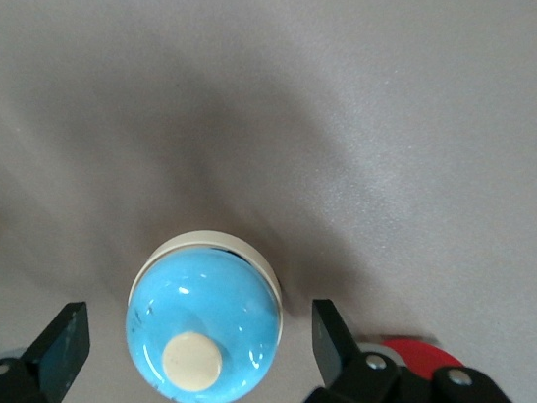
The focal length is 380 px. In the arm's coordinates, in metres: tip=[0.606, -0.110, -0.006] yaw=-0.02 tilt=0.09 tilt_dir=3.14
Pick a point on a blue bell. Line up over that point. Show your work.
Blue bell: at (204, 319)
Where the gripper would land: (200, 307)
Gap right in the image ≈ 0.008 m
Gap up in the image ≈ 0.016 m, after correcting for the viewing angle (in raw pixels, the point is below the landing spot)
Image right, in the arm's axes = (cos(yaw), sin(yaw)) = (cos(-0.02), sin(-0.02)) = (1.000, -0.020)
Image up, in the arm's axes = (-sin(yaw), cos(yaw)) = (0.020, 1.000)
Move = gap right × image right + gap up × image up = 0.008 × (1.000, -0.020) + 0.016 × (0.020, 1.000) = (0.008, 0.016) m
Target = tip + move = (0.606, -0.110) + (0.008, 0.016) = (0.614, -0.094) m
Distance to move = √(0.008² + 0.016²) = 0.018 m
Lined up to begin with (within 0.02 m)? 0.018 < 0.02, so yes
